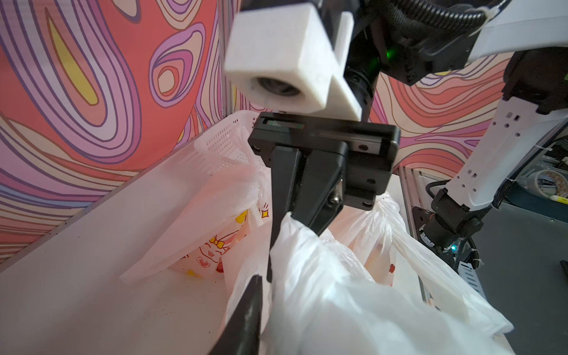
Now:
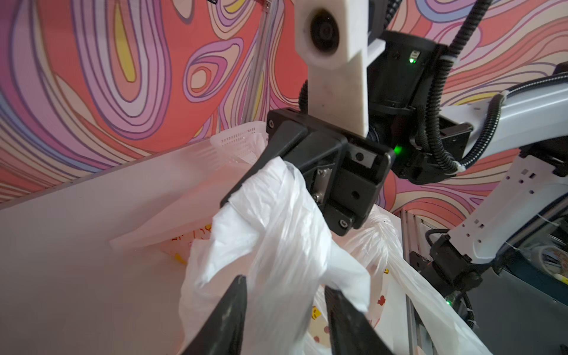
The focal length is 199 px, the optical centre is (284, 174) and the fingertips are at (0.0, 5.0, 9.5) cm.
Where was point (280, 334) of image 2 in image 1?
out of view
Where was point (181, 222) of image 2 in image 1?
[187, 241]
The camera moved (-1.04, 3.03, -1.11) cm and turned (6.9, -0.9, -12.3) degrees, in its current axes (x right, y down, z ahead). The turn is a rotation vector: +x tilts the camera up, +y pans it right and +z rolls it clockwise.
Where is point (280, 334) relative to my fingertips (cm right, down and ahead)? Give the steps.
Same point in image 1: out of view, so can't triangulate
Depth by eye ~ 9.0 cm
Right of the camera ~ -0.2 cm
Down from the camera ~ 6.8 cm
Offset = (right, down, depth) - fingertips = (-0.2, 6.8, 9.0) - (0.0, 5.0, 9.5) = (-0.2, 1.8, -0.5) cm
Between the fingers? maybe
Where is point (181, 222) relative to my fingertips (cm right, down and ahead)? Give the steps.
Same point in image 1: (187, 241)
Lens distortion: small
With the camera's turn undone = (187, 241) rotated by (-6.9, 0.9, 12.3) degrees = (172, 245)
Parallax in y = 245 - 222 = 23 px
Pixels from centre = 245 - 174 = 71 px
Depth = (focal length * move down - pixels from centre * move ahead) / parallax = (199 * 3.03 - 71 * (-1.11)) / 23 = (602.97 - (-78.81)) / 23 = 681.78 / 23 = 29.6 cm
Right of the camera ~ -15.4 cm
Down from the camera ~ 6.7 cm
Offset = (right, down, depth) - fingertips = (-15.4, 6.7, 29.6) - (0.0, 5.0, 9.5) = (-15.4, 1.7, 20.1) cm
Between the fingers? no
